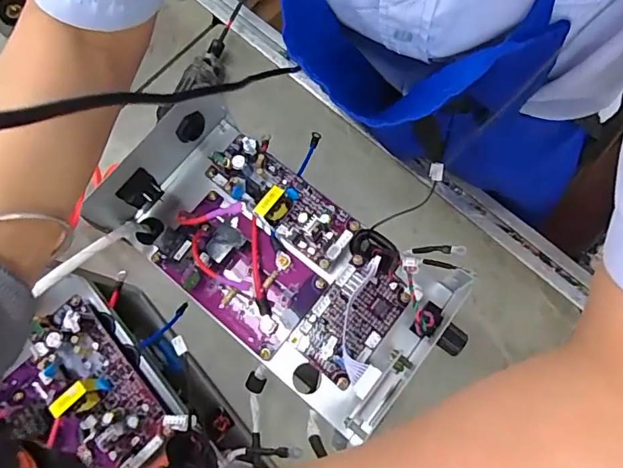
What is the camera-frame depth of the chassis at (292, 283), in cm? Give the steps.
Edge pixels: (144, 137), (418, 367)
True span across the view ≈ 31.1 cm
Span in the image = √((418 - 144)² + (367 - 137)²) = 358 px
Focal length ≈ 490 px
Distance from the camera = focal length × true span / span in the image = 490 × 31.1 / 358 = 42.6 cm
